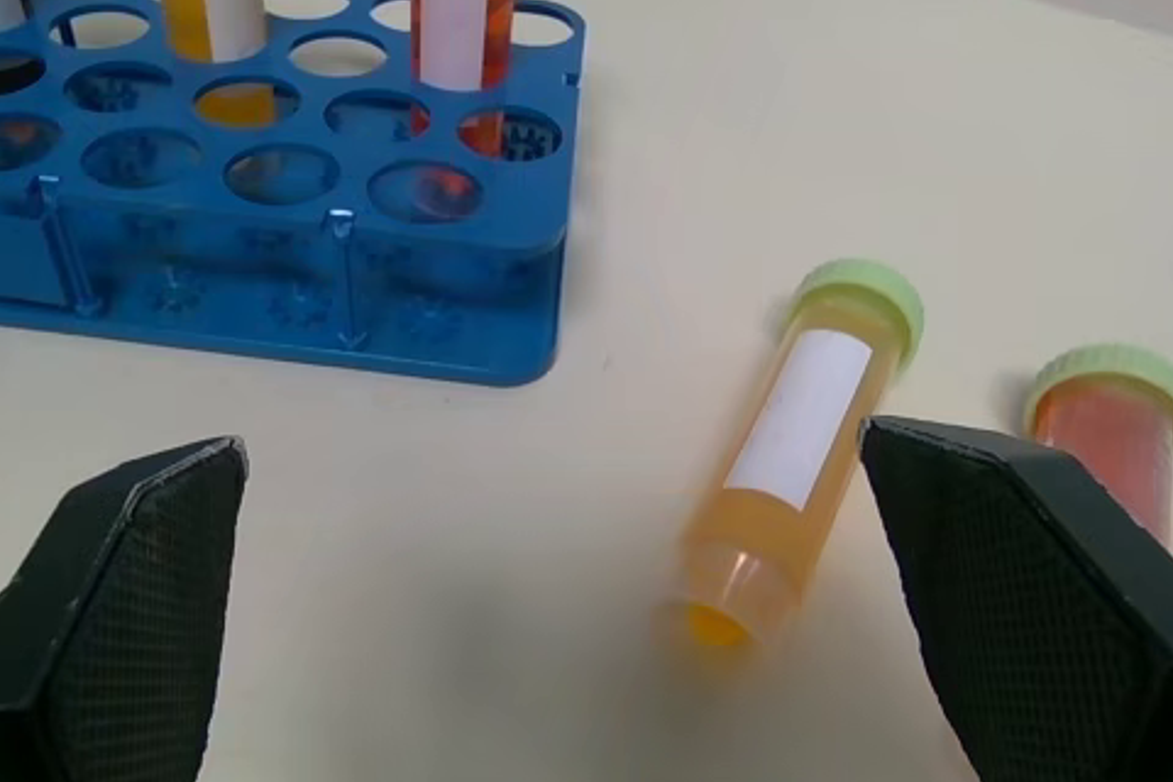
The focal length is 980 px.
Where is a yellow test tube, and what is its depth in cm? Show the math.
Location: (758, 533)
Edge pixels: (742, 432), (849, 481)
Size in the image = √((849 - 742)² + (481 - 432)²) = 118 px
Physical size ≈ 2.6 cm
Depth = focal length × physical size / size in the image = 980 × 2.6 / 118 = 21.6 cm
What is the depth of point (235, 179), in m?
0.239
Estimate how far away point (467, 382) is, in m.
0.259
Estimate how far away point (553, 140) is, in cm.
26.0
